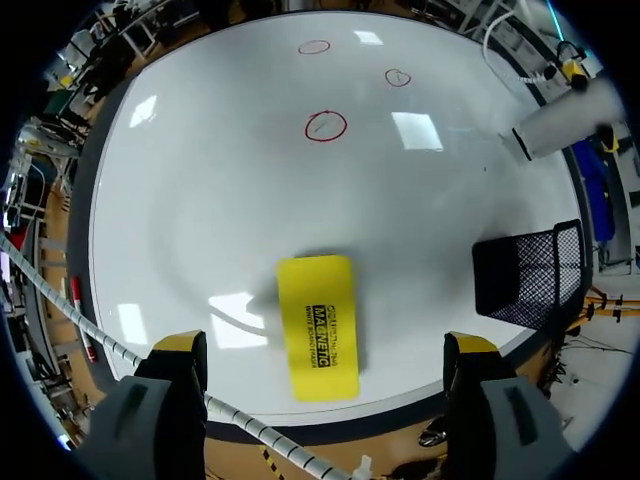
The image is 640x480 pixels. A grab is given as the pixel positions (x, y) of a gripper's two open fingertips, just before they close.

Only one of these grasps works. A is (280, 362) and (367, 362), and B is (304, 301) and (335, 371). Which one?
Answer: A

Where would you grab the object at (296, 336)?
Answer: [[274, 331], [366, 324]]

